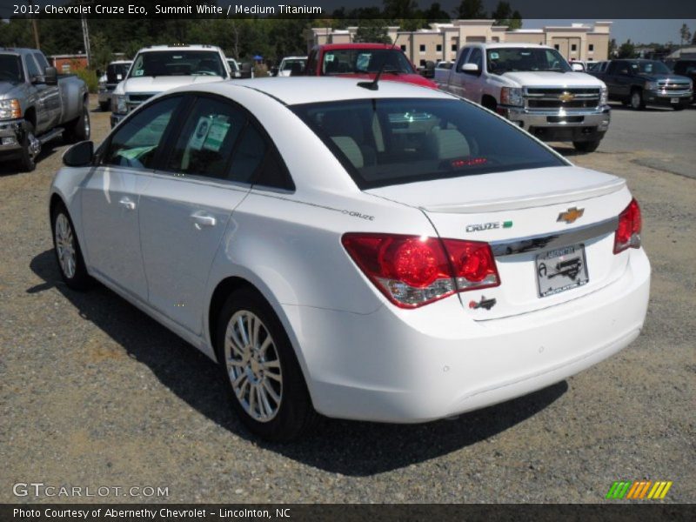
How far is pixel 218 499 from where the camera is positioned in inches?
128

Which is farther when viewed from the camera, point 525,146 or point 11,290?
point 11,290

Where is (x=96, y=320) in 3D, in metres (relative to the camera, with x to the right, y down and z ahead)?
(-1.77, 0.42, 5.43)

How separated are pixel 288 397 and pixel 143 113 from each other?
93.1 inches

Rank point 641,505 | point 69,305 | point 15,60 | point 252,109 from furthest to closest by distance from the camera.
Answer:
point 15,60 > point 69,305 > point 252,109 > point 641,505

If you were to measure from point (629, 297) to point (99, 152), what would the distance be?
3.59 meters

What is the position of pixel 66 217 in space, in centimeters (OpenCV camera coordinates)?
(-214, -33, 587)

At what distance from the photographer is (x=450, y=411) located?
120 inches

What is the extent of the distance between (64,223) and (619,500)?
4.46 m

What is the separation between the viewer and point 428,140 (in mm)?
3863

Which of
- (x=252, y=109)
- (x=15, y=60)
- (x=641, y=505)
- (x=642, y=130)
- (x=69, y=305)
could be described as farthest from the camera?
(x=642, y=130)

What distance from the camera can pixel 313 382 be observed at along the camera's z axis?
3.25 meters

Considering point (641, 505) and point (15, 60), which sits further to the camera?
point (15, 60)

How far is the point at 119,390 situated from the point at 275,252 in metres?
1.53

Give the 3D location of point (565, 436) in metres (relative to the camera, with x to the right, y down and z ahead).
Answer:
(1.05, 0.85, 3.75)

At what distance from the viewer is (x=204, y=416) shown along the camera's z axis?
157 inches

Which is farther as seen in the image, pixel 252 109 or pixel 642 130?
pixel 642 130

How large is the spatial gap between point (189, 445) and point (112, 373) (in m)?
1.06

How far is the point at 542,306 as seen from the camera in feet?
10.7

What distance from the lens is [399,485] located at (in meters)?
3.35

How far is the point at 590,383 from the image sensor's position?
4.33 m

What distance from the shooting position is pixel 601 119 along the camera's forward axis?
14.4m

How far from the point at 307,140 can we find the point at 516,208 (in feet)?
3.33
